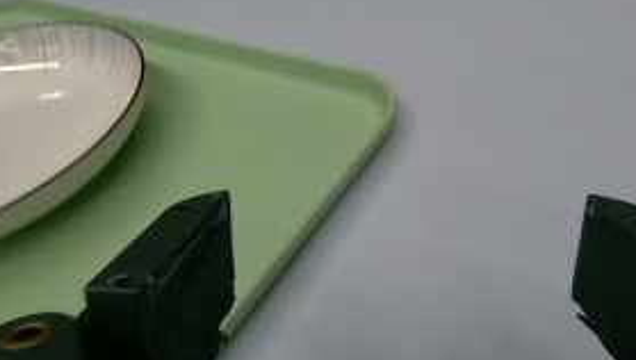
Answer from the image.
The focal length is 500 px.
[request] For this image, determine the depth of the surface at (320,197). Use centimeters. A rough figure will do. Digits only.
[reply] 22
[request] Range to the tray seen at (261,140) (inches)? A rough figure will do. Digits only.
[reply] 10
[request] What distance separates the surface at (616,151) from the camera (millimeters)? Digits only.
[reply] 209
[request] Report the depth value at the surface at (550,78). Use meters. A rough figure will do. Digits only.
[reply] 0.26
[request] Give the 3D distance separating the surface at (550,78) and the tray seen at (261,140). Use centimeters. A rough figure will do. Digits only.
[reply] 16
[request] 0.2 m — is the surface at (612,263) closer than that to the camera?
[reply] Yes
